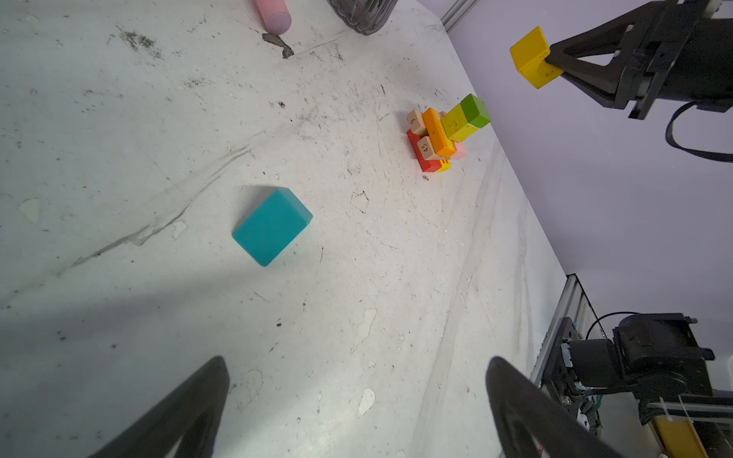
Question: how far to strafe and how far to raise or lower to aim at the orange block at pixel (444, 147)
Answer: right 10.8 centimeters and up 2.6 centimeters

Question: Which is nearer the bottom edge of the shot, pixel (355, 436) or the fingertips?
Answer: pixel (355, 436)

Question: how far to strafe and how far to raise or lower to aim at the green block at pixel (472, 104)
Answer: right 13.6 centimeters and up 7.1 centimeters

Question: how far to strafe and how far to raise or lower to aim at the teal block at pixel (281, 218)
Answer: left 4.9 centimeters and up 1.6 centimeters

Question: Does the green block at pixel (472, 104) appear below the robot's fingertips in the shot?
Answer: no

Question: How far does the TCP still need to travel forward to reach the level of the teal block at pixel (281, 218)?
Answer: 9.1 centimeters

